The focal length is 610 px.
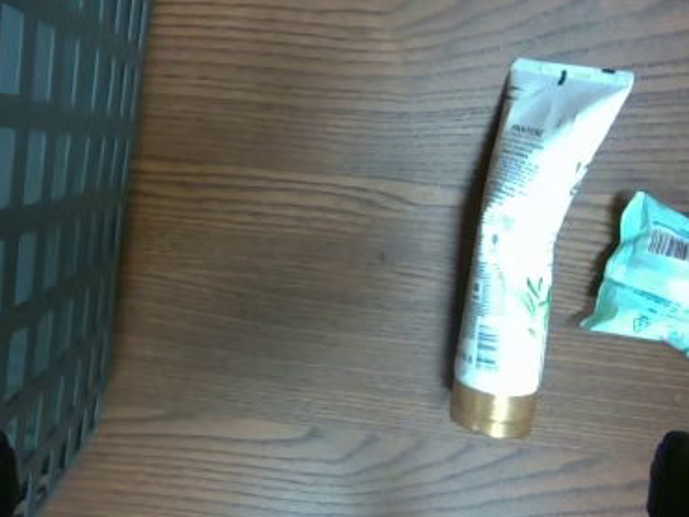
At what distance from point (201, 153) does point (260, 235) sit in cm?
6.2

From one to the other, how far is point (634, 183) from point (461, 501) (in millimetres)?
227

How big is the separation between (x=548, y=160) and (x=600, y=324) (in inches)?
4.15

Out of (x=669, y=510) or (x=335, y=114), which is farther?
(x=335, y=114)

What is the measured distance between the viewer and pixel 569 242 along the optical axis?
1.214 ft

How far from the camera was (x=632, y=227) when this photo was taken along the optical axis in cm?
34.6

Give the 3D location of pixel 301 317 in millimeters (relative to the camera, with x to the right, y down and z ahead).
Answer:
(-27, 37, 381)

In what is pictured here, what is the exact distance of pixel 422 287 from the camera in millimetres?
376

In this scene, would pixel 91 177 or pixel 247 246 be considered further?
pixel 247 246

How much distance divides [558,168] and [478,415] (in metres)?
0.142

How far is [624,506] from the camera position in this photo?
39.6 cm

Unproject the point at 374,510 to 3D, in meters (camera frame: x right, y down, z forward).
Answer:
(0.019, 0.166, 0.400)

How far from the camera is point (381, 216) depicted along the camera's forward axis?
1.213 ft

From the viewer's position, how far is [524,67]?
34.3 centimetres

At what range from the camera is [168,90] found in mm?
361

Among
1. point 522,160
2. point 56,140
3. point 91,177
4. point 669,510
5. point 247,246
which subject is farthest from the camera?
point 247,246

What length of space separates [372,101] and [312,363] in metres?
0.166

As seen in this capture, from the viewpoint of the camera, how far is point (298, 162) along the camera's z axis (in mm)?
366

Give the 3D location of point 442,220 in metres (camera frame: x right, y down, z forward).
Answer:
(0.059, -0.023, 0.369)

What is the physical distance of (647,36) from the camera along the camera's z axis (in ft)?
1.150

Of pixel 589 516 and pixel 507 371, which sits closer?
pixel 507 371

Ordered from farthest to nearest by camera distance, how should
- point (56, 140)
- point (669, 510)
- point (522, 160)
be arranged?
point (522, 160), point (56, 140), point (669, 510)

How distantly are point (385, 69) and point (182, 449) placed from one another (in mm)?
274
